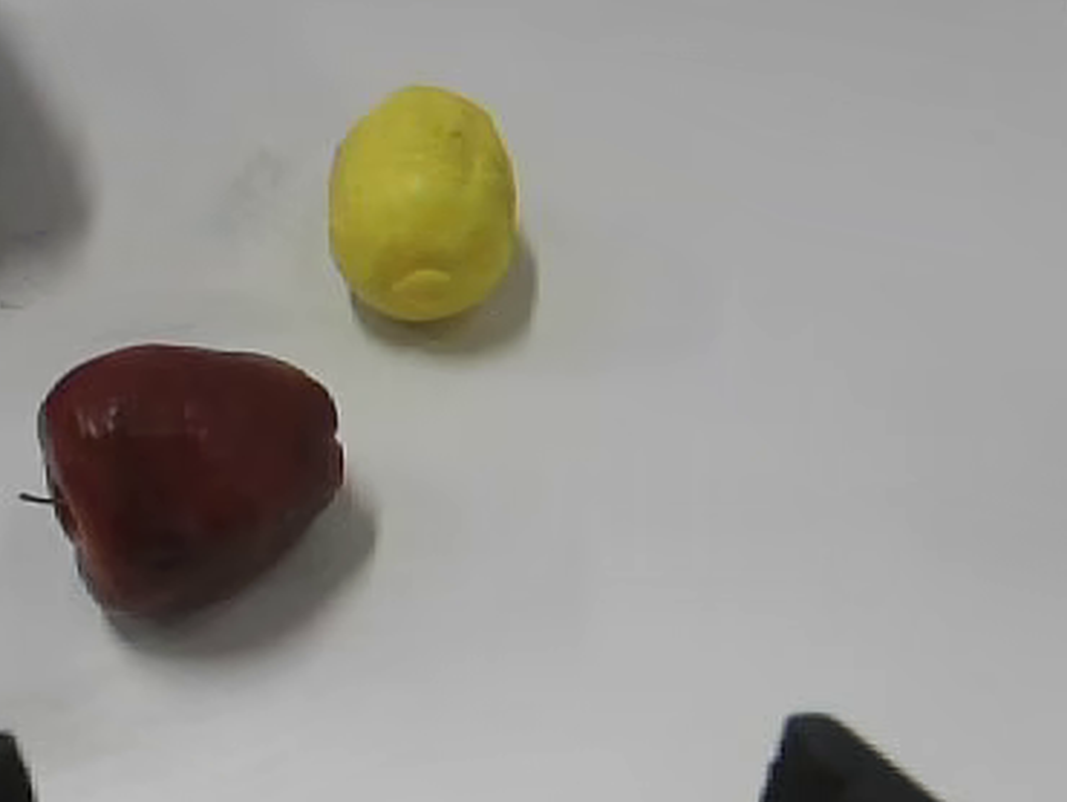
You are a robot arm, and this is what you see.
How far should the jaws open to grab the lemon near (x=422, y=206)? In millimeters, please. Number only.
59

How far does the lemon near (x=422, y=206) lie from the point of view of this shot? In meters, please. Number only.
0.429

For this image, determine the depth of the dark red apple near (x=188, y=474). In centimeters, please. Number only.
35.6

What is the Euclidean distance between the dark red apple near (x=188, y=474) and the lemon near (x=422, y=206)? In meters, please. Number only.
0.126

